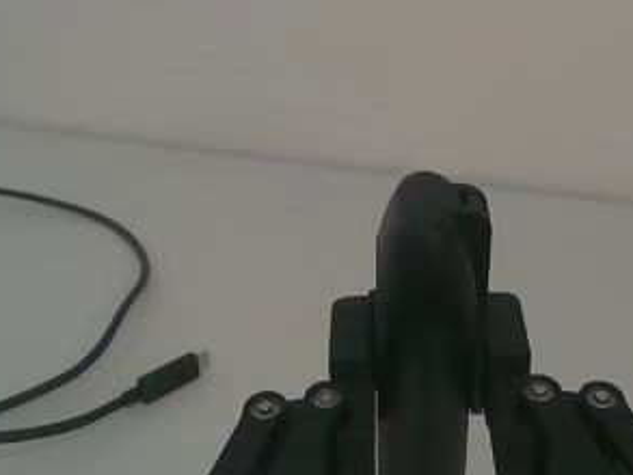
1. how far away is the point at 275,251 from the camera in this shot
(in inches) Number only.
19.3
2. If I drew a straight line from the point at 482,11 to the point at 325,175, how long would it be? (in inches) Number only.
5.8
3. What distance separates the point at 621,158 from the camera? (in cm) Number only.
54.0
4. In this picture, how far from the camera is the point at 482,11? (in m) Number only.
0.520
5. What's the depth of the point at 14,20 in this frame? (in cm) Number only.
63.5
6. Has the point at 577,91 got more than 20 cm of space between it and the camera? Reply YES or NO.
YES
